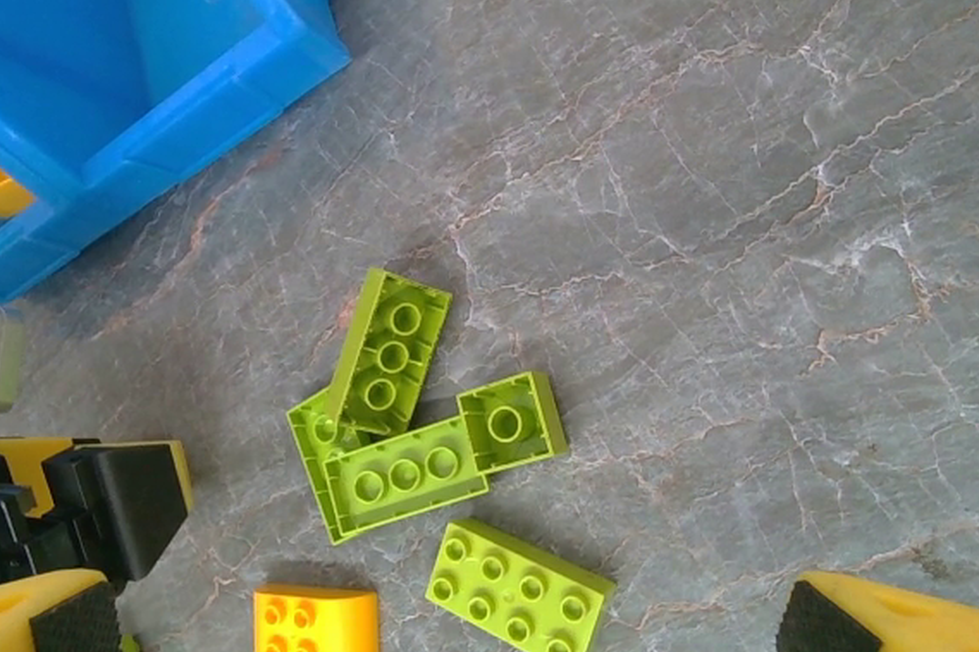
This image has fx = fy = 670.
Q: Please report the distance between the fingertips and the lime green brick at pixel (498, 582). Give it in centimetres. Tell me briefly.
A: 16.3 centimeters, roughly.
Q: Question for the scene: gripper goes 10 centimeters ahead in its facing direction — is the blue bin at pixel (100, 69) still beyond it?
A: Yes
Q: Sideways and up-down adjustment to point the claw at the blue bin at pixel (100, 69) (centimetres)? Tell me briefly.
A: That's 18.7 centimeters left and 5.1 centimeters up.
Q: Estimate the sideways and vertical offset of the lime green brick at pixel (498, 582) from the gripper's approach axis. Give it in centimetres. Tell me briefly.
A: Move the gripper 1.9 centimeters right and 11.3 centimeters down.
